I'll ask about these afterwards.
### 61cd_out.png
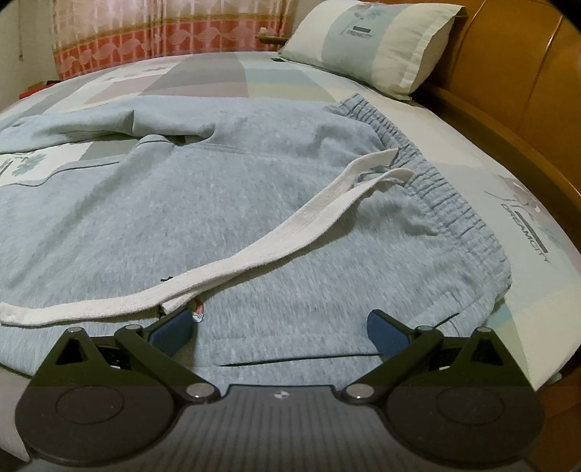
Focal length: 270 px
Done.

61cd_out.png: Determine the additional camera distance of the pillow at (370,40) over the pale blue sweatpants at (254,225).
32.6 cm

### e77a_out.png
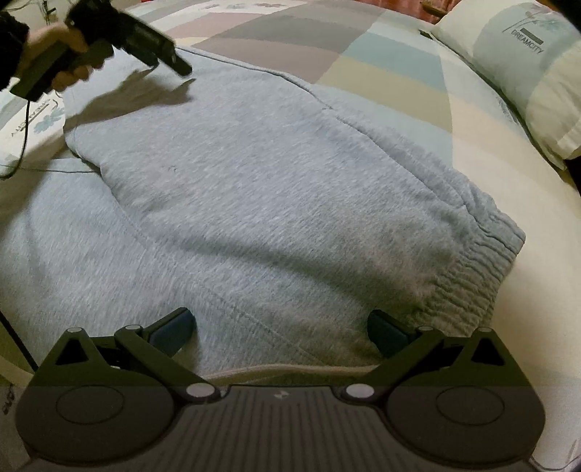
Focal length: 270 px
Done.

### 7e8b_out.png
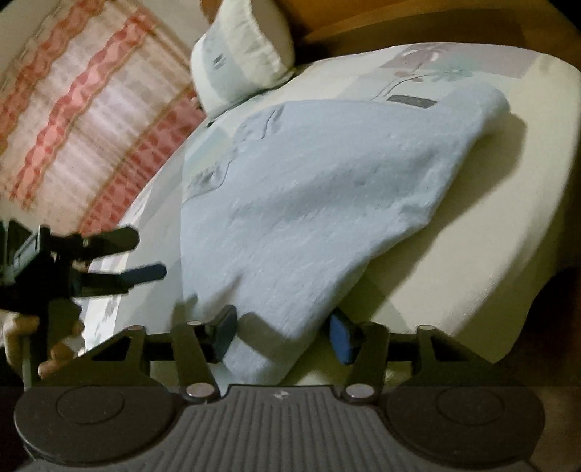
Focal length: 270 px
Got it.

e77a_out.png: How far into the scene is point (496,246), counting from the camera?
12.6 cm

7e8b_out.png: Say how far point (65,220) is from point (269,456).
306.1 cm

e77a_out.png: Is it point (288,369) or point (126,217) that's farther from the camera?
Point (126,217)

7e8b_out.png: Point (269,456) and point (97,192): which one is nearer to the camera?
Point (269,456)

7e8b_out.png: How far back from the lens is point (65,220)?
211.8 cm

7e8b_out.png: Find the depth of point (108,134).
193.0 cm

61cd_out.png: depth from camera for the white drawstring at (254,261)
17.4 cm

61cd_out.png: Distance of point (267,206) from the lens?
21.8 cm

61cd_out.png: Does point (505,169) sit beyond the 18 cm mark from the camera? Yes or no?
Yes

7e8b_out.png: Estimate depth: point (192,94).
203.6 cm

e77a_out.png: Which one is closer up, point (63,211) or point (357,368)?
Point (357,368)

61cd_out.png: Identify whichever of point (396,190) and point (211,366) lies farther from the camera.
Point (396,190)

